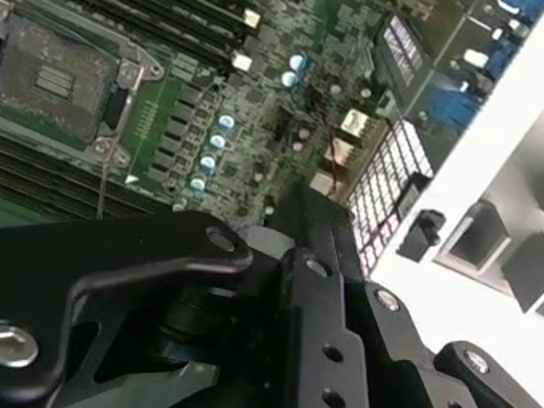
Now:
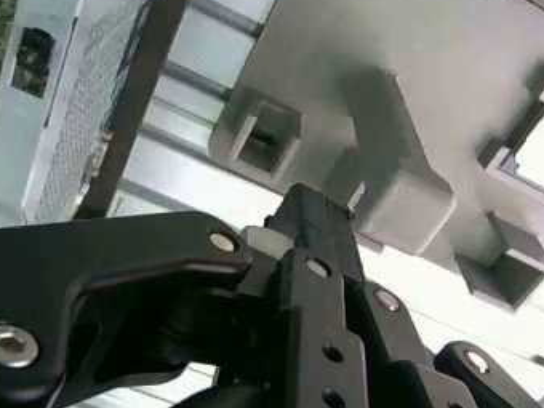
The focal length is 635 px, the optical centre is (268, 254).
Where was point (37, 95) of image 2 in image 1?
[416, 261]
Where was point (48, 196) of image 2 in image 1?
hidden
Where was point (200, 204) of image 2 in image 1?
[382, 281]
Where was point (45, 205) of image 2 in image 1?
hidden
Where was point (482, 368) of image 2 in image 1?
on the gripper
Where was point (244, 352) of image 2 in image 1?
on the gripper
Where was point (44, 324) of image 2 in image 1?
on the gripper
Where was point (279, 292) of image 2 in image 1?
on the gripper
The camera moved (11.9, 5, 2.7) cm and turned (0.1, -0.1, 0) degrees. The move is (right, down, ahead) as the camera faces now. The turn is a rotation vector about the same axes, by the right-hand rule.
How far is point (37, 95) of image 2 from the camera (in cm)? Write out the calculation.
Match in image 1: (416, 261)
Lens distortion: small
Corrected for the turn = (416, 261) rotated by (-0.1, 0.1, 0) degrees = (417, 262)
Parallax in x = 417 - 37 = 380 px
Pixels from centre = 417 - 268 = 149 px
Depth = (focal length · move right - pixels from centre · move ahead) / parallax = (635 · 11.9 - 149 · 2.7) / 380 = (7556.5 - 402.3) / 380 = 7154.2 / 380 = 18.8 cm
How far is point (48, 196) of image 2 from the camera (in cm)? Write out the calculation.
Match in image 1: hidden, so can't triangulate
Depth ≈ 25.0 cm
